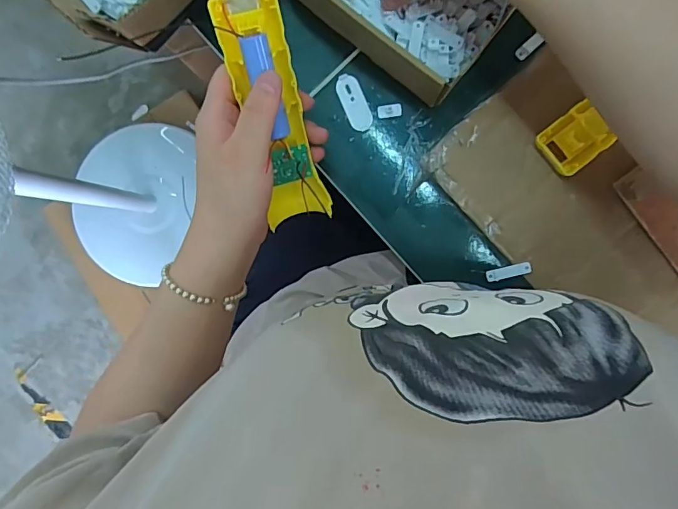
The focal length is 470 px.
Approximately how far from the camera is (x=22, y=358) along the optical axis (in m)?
1.184

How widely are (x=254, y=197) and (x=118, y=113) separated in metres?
1.018

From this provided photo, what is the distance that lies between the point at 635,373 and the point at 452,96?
0.910 ft

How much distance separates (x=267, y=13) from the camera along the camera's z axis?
294 millimetres

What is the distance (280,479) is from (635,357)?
16.1cm

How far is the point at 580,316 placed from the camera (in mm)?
241

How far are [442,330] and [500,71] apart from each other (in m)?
0.268

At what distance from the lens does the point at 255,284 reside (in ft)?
1.900

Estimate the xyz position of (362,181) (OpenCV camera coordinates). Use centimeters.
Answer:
(2.1, -6.5, 41.5)

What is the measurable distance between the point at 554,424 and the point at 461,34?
0.308 metres

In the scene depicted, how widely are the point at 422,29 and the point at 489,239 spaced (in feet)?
0.591

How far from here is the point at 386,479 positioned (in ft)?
0.557

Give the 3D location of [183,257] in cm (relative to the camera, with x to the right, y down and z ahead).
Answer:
(-10.5, 0.2, 31.5)

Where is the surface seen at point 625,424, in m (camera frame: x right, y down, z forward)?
(0.109, 0.064, 0.177)

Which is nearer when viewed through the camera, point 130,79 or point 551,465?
point 551,465

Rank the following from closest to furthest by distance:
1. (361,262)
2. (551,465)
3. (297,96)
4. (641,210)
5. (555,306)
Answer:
(551,465) < (555,306) < (297,96) < (641,210) < (361,262)

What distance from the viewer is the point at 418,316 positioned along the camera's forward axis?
24.5 cm

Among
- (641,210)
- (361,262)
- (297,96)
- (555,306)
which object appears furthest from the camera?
(361,262)

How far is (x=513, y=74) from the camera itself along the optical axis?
0.392 metres

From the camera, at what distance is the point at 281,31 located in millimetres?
298

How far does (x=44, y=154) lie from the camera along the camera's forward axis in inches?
44.93

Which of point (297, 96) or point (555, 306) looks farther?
point (297, 96)
